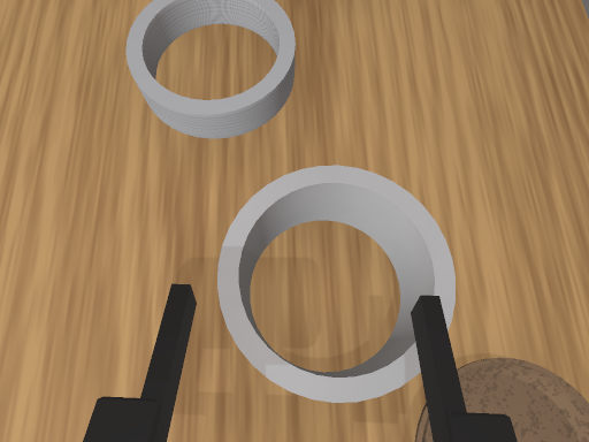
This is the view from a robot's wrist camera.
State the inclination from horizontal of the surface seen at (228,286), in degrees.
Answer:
0
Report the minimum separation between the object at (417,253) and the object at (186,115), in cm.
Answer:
5.5
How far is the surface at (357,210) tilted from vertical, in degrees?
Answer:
0
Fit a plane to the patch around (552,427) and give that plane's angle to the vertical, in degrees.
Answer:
90
